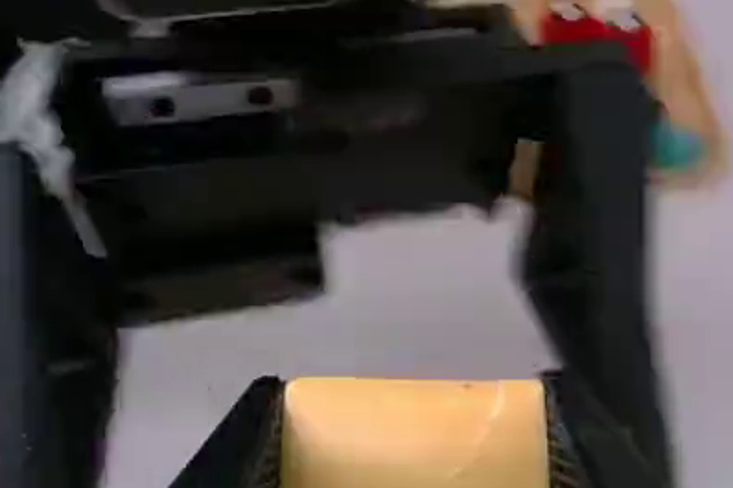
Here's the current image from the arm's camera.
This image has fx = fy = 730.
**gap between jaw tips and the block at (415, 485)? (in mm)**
13

